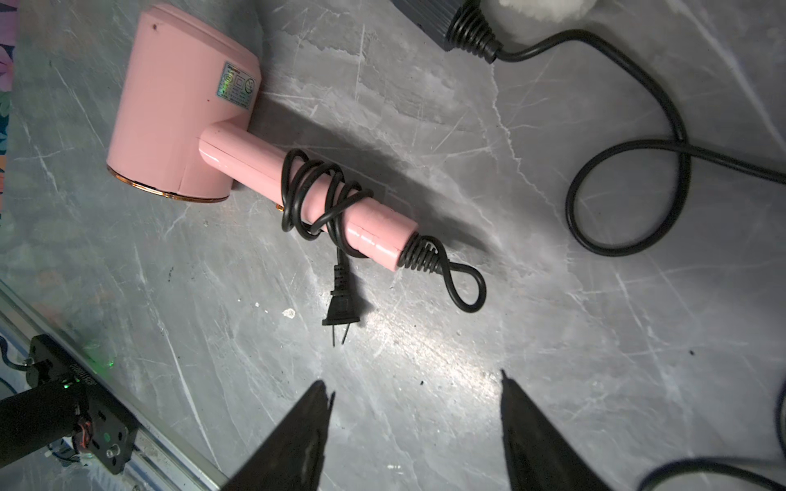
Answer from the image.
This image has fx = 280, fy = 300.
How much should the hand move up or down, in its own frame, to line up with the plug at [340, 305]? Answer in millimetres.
51 down
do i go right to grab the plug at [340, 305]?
No.
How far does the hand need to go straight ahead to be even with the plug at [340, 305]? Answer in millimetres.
106
